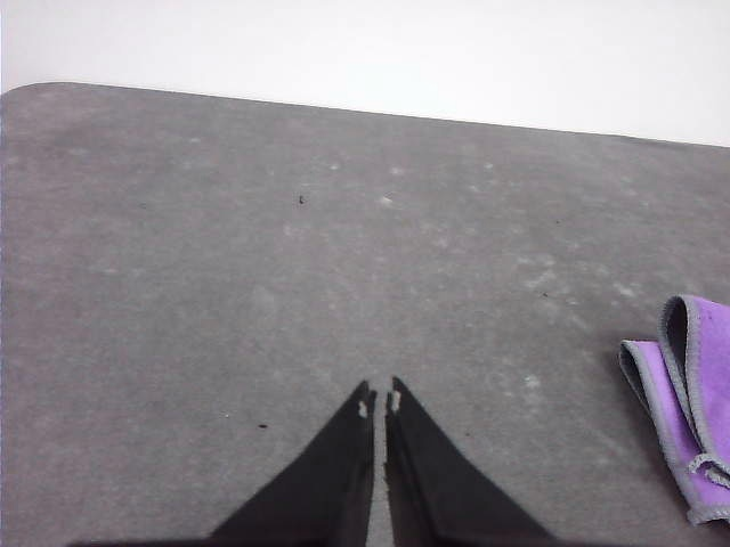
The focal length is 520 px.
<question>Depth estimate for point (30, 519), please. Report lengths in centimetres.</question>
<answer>20.1</answer>
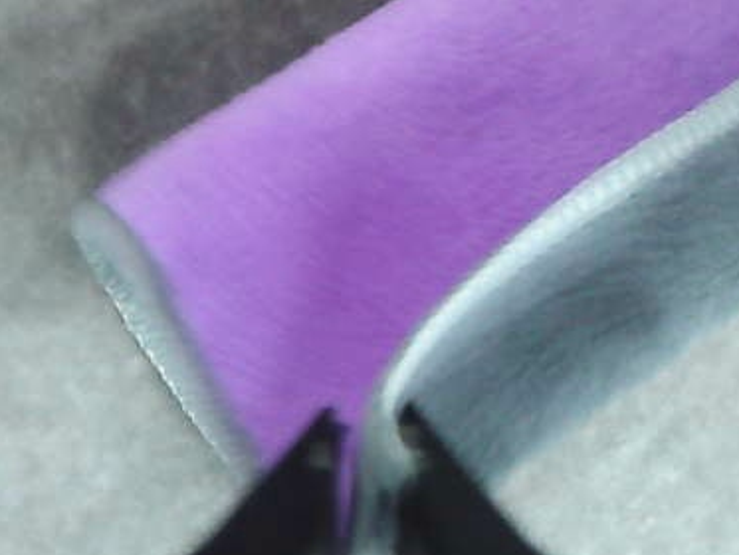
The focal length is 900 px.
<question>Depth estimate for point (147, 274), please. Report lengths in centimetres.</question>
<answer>16.1</answer>
